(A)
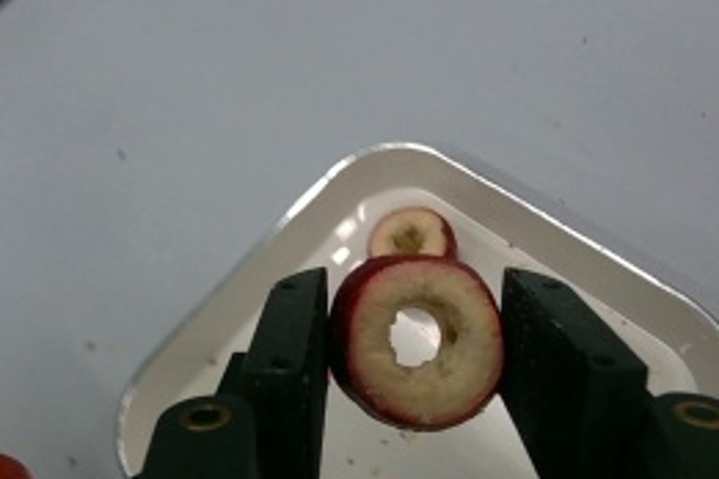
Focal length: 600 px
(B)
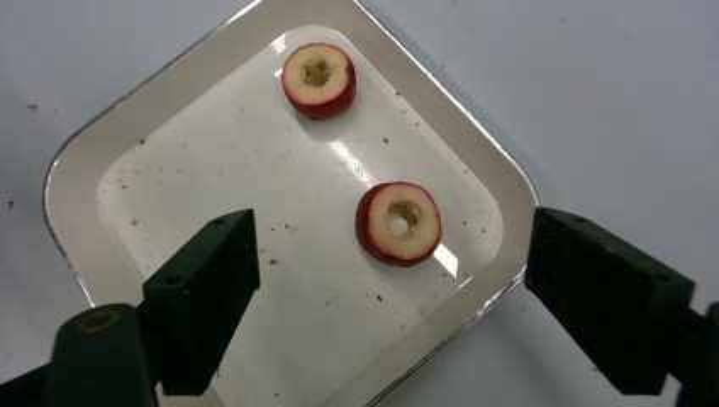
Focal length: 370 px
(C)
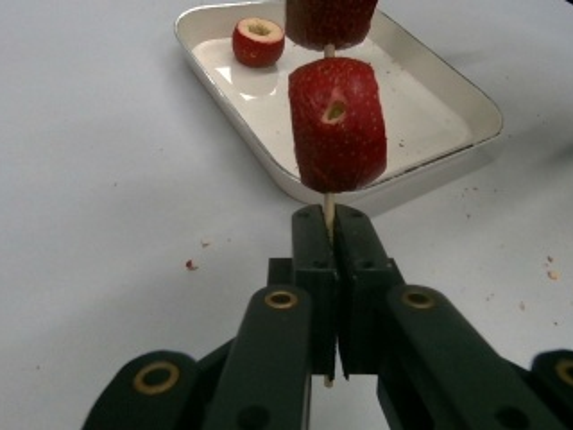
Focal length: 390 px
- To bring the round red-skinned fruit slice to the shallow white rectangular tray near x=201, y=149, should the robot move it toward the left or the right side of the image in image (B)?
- left
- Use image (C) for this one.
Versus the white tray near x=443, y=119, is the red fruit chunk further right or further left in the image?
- left
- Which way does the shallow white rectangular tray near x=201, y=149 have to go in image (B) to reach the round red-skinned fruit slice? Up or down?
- down
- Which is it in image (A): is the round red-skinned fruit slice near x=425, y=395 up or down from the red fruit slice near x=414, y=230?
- down
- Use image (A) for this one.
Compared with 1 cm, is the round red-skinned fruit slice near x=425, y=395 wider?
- yes
